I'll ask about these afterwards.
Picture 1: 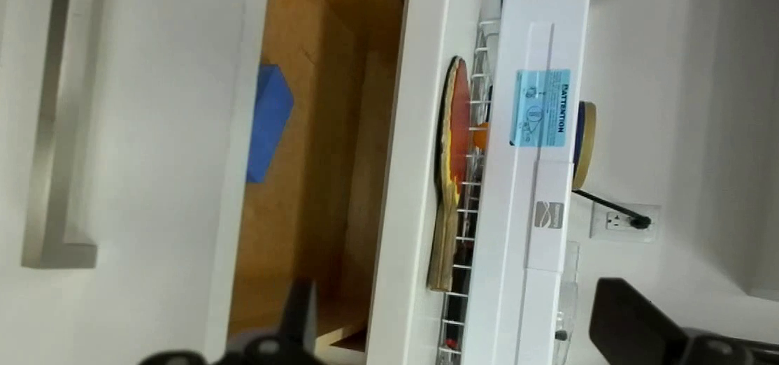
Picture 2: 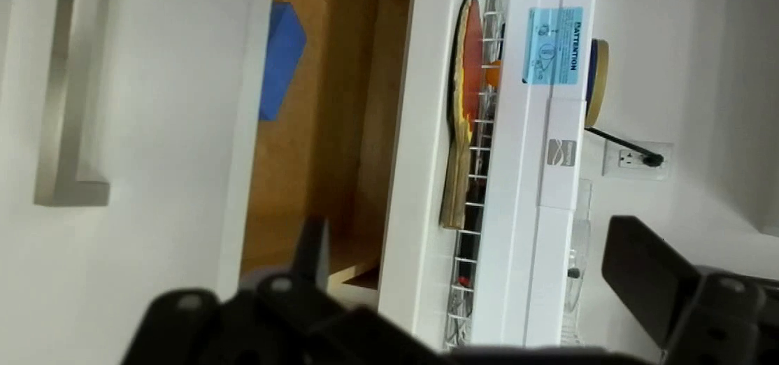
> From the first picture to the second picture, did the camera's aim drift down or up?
Down
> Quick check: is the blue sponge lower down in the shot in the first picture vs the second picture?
Yes
